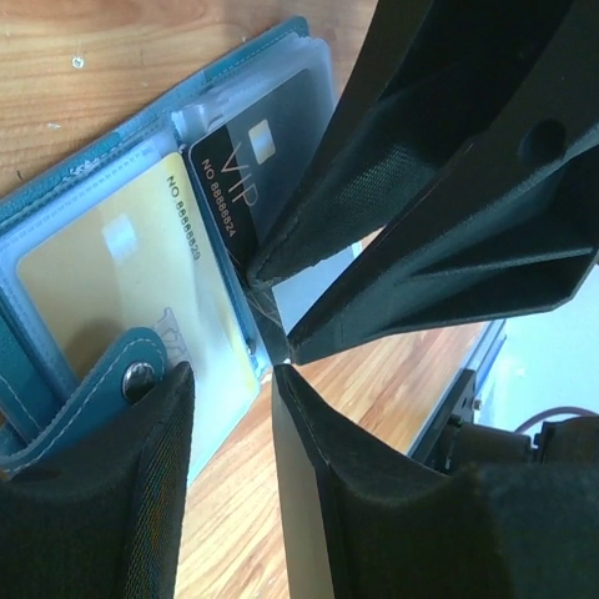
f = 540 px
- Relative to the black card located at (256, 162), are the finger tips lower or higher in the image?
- Lower.
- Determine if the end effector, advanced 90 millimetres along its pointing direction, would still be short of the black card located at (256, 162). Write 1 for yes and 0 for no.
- 0
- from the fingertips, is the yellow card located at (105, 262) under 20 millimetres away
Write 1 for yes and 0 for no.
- 0
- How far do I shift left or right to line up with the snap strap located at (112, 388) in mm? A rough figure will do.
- Left 25 millimetres.
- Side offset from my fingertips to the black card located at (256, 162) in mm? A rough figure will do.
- Right 7 millimetres.
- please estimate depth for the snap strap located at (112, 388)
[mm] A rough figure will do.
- 119 millimetres.
